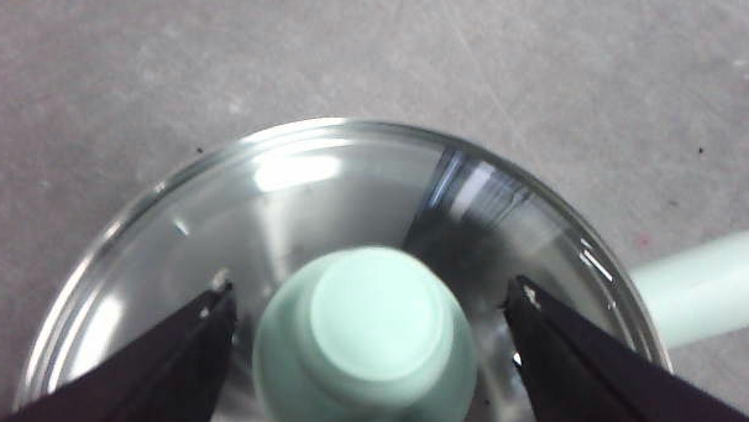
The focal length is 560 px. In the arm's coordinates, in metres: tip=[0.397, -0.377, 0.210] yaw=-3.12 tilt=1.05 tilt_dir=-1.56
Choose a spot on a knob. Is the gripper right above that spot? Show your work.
Knob: pixel (371, 345)
Going straight down, the gripper lands at: (377, 296)
Offset right in the picture ≈ -0.001 m
Offset up in the picture ≈ -0.016 m
Picture right, in the arm's axes = (cos(yaw), sin(yaw)) = (cos(-3.12), sin(-3.12)) = (-1.000, -0.022)
Picture up, in the arm's axes = (-sin(yaw), cos(yaw)) = (0.022, -1.000)
Move = offset right * picture right + offset up * picture up = -0.001 * (-1.000, -0.022) + (-0.016) * (0.022, -1.000) = (0.001, 0.016) m
Target = tip + move = (0.397, -0.377) + (0.001, 0.016) = (0.398, -0.361) m
Distance to move = sqrt(0.001^2 + 0.016^2) = 0.016 m
Lined up (within 0.02 m)? 0.016 < 0.02, so yes
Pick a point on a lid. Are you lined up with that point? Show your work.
Lid: pixel (326, 186)
Going straight down, the gripper lands at: (377, 296)
Offset right in the picture ≈ -0.015 m
Offset up in the picture ≈ 0.051 m
Picture right, in the arm's axes = (cos(yaw), sin(yaw)) = (cos(-3.12), sin(-3.12)) = (-1.000, -0.022)
Picture up, in the arm's axes = (-sin(yaw), cos(yaw)) = (0.022, -1.000)
Move = offset right * picture right + offset up * picture up = -0.015 * (-1.000, -0.022) + 0.051 * (0.022, -1.000) = (0.016, -0.051) m
Target = tip + move = (0.397, -0.377) + (0.016, -0.051) = (0.413, -0.428) m
Distance to move = sqrt(0.016^2 + (-0.051)^2) = 0.053 m
Lined up (within 0.02 m)? 0.053 >= 0.02, so no
